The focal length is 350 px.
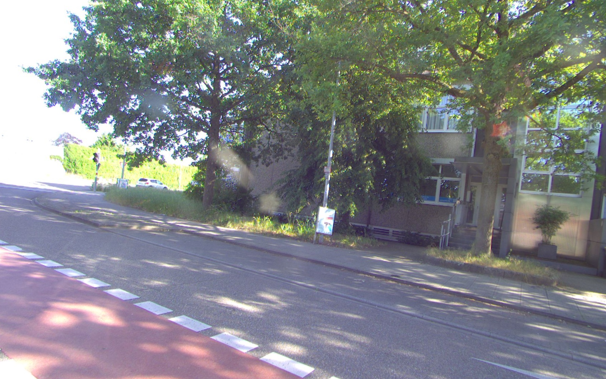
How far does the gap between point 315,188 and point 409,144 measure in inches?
165

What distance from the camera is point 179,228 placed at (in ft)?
40.5

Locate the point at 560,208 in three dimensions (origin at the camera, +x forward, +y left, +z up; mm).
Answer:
(14169, -10516, -747)

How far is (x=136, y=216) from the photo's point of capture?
1413 cm

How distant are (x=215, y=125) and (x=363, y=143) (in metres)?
7.08

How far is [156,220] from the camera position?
1387 cm

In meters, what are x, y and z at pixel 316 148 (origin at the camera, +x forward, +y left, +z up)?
(14.56, -0.56, 1.60)

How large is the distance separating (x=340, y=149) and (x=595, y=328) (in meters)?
9.35

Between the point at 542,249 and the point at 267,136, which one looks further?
the point at 267,136

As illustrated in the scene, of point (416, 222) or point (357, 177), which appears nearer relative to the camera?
point (357, 177)

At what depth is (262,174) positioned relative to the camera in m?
25.2

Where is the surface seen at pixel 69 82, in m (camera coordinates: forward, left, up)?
(12.75, 8.15, 3.59)

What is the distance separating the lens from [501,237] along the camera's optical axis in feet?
49.1

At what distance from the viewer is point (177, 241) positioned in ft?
33.4

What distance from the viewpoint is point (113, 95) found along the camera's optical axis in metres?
16.0

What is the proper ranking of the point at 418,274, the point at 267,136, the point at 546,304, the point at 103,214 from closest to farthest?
1. the point at 546,304
2. the point at 418,274
3. the point at 103,214
4. the point at 267,136

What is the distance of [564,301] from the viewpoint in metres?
7.39

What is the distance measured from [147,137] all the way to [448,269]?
15.3 meters

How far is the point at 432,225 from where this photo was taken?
61.3ft

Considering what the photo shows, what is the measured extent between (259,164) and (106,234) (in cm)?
1554

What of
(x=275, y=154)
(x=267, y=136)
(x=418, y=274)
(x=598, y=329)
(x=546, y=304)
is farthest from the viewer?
(x=267, y=136)

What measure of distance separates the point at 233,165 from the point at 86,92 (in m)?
9.89

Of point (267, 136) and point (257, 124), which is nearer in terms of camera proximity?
point (257, 124)
